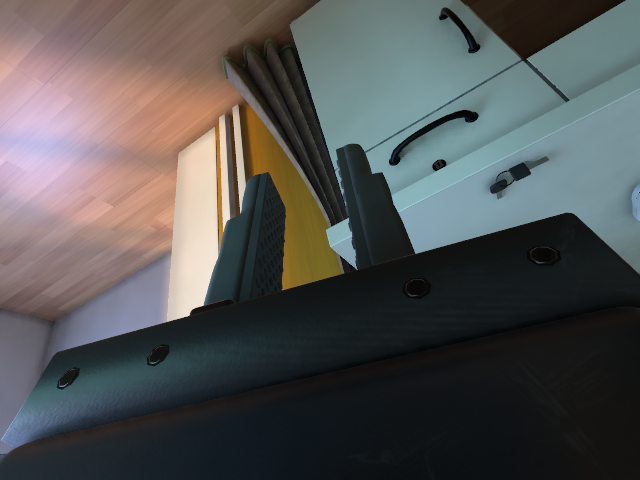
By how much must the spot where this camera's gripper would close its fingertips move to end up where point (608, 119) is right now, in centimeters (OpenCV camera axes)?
(31.4, -10.4, 23.3)

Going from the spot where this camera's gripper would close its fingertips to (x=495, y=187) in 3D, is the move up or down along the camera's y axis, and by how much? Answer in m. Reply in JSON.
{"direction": "up", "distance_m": 0.037}

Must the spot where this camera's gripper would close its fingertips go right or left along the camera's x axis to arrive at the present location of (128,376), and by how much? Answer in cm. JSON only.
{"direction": "left", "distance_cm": 3.2}

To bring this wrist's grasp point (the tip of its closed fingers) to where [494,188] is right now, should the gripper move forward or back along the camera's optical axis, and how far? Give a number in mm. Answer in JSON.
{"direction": "forward", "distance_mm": 275}

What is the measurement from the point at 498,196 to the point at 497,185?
0.116ft

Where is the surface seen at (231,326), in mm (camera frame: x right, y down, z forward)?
(-17, 17, 69)

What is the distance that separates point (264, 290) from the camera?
10.3 cm

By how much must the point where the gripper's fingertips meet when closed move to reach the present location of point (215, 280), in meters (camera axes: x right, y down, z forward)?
(-0.025, 0.037, -0.051)

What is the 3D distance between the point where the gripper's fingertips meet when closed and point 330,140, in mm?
494

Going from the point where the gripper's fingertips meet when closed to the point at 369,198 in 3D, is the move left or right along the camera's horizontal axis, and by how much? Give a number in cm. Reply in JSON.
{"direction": "right", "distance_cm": 2.0}

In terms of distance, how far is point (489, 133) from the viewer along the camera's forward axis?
46.6 cm

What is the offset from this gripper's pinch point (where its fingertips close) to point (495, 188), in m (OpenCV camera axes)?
(0.214, -0.036, 0.276)

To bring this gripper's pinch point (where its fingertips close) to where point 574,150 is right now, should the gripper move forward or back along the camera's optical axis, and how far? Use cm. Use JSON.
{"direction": "forward", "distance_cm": 26.3}

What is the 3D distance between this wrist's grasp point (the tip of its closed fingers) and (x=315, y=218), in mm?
588

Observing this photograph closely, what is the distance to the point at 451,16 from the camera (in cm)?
56.2

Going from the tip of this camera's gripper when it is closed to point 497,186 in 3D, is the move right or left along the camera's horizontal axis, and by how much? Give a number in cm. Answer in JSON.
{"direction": "right", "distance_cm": 21.5}

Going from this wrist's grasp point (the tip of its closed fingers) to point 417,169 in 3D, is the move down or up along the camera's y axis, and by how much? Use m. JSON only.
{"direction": "up", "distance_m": 0.072}

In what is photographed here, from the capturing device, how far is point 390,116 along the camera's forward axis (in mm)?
574

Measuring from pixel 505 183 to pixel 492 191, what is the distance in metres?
0.02
